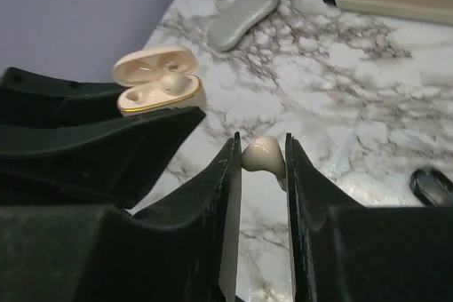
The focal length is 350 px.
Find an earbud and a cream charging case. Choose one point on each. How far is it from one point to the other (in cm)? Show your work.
Earbud: pixel (173, 84), depth: about 21.7 cm
Cream charging case: pixel (157, 75), depth: about 23.0 cm
Offset in the image plane: about 1.6 cm
Depth offset = 23.0 - 21.7 = 1.3 cm
Total distance = sqrt(offset in the image plane^2 + depth offset^2) = sqrt(1.6^2 + 1.3^2) = 2.1 cm
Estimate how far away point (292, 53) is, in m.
0.57
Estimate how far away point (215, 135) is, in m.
0.56
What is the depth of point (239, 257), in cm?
45.4
